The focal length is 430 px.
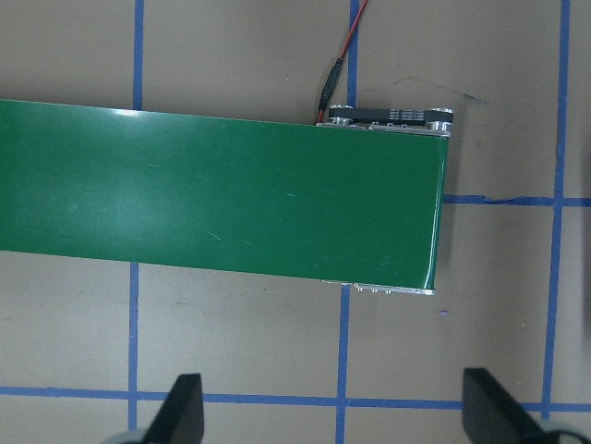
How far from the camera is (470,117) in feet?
1.569

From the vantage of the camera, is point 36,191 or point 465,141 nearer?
point 36,191

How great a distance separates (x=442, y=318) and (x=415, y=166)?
0.616ft

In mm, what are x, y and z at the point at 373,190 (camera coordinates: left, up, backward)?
(-71, 28, -416)

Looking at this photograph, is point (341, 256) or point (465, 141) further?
point (465, 141)

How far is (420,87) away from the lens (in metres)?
0.477

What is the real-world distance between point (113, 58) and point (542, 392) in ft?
2.041

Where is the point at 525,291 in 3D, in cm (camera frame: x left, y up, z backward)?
(-25.7, -8.3, -48.6)

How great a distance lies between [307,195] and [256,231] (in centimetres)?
6.2

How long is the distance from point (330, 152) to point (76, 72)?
307 mm

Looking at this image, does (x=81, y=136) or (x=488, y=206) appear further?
(x=488, y=206)

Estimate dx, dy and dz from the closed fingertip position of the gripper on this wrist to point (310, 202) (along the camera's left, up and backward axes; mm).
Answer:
(1, 77, -257)

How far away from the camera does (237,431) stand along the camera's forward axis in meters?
0.498

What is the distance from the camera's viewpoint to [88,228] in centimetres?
42.1

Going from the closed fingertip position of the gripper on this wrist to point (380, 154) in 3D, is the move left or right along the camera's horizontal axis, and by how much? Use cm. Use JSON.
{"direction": "right", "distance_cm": 6.6}

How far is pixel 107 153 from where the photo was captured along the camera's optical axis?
16.51 inches

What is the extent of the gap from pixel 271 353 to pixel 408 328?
0.160m

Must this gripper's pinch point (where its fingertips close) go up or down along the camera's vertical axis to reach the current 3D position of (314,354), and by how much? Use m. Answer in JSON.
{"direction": "down", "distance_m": 0.096}

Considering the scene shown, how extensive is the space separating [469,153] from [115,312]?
1.453 feet

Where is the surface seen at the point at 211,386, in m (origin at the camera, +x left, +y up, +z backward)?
(0.104, -0.194, -0.496)

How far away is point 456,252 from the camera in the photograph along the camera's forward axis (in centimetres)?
48.5

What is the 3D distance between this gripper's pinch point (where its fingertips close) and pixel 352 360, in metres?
0.351

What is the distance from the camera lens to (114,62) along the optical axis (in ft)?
1.572

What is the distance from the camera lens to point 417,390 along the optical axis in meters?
0.493

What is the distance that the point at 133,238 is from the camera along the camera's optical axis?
420 mm
